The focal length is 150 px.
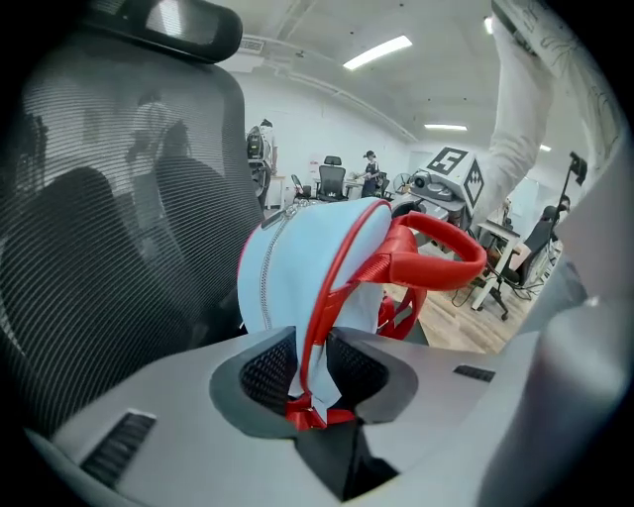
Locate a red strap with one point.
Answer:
[436,258]

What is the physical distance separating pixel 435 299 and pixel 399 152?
18.788 feet

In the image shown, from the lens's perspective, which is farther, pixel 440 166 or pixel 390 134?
pixel 390 134

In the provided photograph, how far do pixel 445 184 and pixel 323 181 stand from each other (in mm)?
2881

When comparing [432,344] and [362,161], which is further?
[362,161]

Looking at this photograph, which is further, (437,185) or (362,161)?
(362,161)

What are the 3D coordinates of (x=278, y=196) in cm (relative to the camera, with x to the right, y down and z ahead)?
(-82.6, -131.9, 327.4)

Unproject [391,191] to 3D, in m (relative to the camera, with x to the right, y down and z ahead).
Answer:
(2.879, -2.332, 5.017)

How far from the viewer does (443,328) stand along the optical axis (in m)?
0.86

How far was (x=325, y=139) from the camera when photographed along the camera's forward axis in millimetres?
3132

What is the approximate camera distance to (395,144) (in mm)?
4205

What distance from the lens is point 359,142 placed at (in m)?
3.58

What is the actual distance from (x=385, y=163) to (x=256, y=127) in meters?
4.58

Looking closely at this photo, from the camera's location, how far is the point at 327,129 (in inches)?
119.25

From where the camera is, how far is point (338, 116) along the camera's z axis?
296.5 cm

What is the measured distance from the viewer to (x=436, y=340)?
0.79 meters

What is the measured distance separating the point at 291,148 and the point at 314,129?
0.76 metres

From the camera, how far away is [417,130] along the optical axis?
13.226 feet
